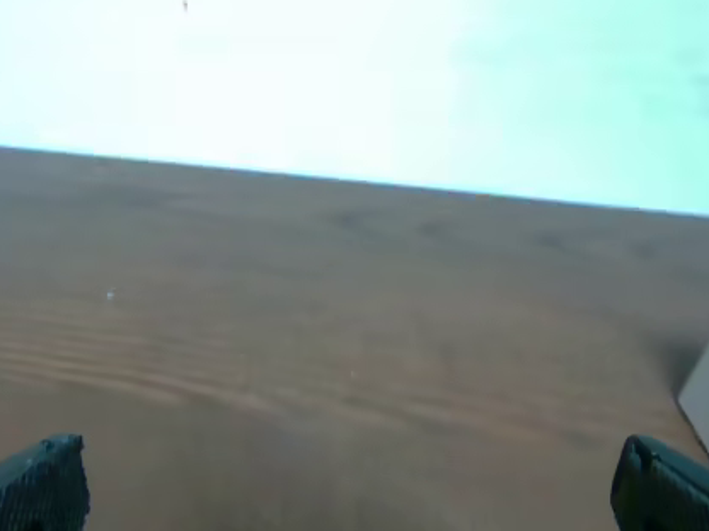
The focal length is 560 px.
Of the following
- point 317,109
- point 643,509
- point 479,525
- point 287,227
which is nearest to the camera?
point 643,509

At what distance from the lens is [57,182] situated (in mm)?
550

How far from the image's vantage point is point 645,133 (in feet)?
1.858

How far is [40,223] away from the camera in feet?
1.570

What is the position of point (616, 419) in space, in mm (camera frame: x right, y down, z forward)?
(160, 95, 340)

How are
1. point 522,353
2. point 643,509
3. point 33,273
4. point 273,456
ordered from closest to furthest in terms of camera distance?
point 643,509 → point 273,456 → point 522,353 → point 33,273

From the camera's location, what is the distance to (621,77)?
538mm

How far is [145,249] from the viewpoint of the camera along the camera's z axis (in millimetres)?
458

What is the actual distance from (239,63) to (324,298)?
279mm

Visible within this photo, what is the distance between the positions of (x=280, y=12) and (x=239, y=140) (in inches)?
5.44

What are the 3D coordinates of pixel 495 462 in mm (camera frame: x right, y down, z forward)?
(77, 108, 305)

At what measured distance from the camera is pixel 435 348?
383mm

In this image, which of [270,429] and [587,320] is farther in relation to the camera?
[587,320]

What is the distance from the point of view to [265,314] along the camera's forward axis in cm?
39.7

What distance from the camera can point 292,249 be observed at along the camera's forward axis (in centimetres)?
47.8

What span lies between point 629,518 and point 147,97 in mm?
594

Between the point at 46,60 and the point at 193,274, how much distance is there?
1.047 ft

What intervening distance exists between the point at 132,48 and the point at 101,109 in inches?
3.13

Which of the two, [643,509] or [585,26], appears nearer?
[643,509]

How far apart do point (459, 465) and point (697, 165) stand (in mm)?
464

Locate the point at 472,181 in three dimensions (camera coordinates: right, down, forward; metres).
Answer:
(0.128, -0.091, 0.604)

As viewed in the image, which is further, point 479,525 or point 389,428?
point 389,428

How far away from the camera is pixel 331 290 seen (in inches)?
16.92
